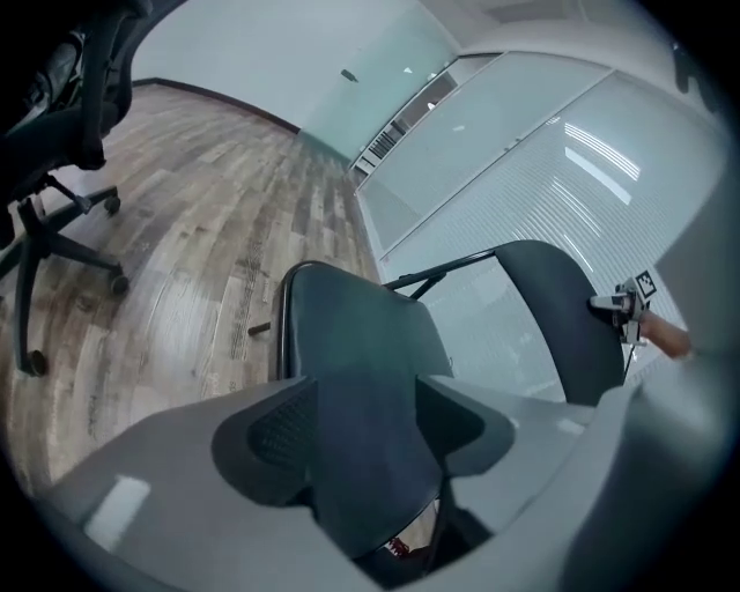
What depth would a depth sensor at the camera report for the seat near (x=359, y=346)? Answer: 0.175 m.
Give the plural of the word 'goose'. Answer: geese
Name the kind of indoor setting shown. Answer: an office
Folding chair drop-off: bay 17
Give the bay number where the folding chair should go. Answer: bay 17
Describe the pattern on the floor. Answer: wood-grain planks
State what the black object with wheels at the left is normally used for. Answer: sitting on
